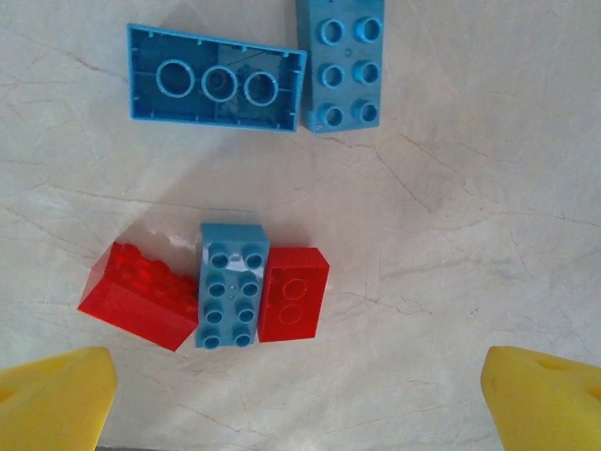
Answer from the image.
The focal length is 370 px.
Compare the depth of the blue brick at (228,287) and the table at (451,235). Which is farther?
the table

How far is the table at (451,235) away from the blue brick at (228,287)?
5.7 in

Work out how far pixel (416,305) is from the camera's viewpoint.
10.0 in

